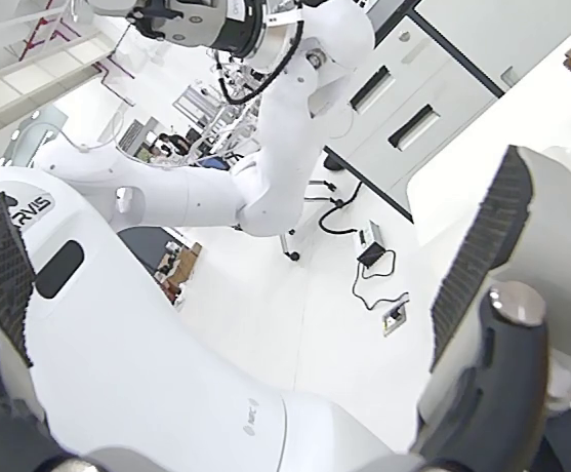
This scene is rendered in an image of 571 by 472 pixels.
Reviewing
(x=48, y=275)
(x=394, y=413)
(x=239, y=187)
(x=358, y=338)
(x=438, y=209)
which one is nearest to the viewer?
(x=48, y=275)

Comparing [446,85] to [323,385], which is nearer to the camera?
[446,85]

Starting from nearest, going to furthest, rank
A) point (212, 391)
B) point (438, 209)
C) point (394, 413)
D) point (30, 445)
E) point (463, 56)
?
point (30, 445) < point (212, 391) < point (438, 209) < point (463, 56) < point (394, 413)

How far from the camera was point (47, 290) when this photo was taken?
404mm

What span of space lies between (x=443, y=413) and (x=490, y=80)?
1.10 metres

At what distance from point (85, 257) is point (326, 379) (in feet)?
6.33

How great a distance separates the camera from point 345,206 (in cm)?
314.7

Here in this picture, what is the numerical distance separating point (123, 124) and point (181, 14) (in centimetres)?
559.3

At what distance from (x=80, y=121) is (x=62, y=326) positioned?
587.6 centimetres

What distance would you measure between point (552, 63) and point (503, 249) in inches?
31.59

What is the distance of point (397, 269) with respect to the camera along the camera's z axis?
2248 millimetres

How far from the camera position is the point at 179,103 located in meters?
5.13

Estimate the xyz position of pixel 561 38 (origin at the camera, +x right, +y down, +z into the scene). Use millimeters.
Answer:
(570, -407, 982)

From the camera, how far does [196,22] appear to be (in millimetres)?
405

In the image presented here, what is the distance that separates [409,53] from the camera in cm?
98.1

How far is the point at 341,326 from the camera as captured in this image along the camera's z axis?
240.9 centimetres

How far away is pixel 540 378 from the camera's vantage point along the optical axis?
0.235 feet

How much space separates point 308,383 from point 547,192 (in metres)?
2.39

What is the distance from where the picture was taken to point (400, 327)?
2002 mm

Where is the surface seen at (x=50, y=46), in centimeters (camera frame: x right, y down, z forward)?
(-293.3, -230.3, 567.1)

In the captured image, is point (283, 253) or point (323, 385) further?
point (283, 253)

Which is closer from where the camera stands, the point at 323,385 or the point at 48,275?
the point at 48,275

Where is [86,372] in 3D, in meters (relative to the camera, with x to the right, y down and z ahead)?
(-0.160, 0.107, 0.399)
